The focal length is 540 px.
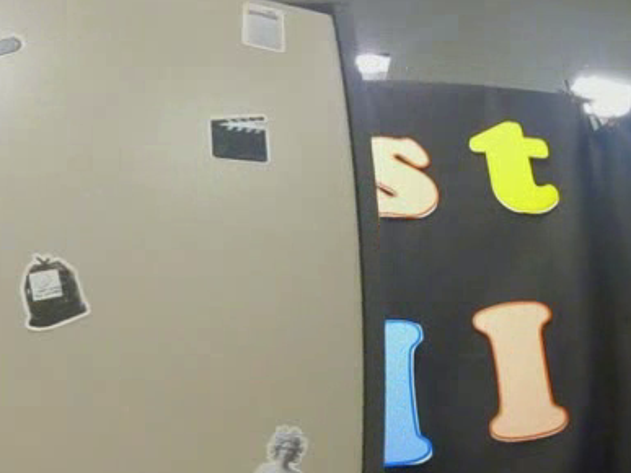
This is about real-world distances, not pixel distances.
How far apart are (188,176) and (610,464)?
3.225ft

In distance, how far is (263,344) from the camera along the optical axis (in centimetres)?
34.1

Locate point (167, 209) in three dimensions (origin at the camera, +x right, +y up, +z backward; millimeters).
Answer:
(-97, 22, -338)

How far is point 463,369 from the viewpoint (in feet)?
3.070

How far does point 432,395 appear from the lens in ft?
2.987

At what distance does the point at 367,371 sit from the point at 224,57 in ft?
0.974

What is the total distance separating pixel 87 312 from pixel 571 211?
3.671 ft

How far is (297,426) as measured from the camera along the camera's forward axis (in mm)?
334

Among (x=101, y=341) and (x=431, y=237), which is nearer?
(x=101, y=341)

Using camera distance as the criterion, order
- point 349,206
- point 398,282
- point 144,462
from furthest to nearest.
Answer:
1. point 398,282
2. point 349,206
3. point 144,462

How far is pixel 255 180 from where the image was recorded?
373 mm

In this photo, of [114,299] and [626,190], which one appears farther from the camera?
[626,190]

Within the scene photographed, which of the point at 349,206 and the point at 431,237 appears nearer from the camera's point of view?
the point at 349,206

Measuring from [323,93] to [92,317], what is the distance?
0.272m

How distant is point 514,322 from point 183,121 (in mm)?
838

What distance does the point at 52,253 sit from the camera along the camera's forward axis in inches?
11.64

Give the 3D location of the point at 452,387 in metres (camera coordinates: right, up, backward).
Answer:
(0.265, -0.306, -0.918)

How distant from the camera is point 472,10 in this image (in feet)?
6.690

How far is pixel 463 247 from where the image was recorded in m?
1.068

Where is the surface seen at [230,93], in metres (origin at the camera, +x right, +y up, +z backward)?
(-0.060, 0.127, -0.388)

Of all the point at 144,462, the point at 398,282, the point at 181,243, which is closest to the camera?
the point at 144,462

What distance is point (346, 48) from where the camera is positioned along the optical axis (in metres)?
0.460

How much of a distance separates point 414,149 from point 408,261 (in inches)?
12.96
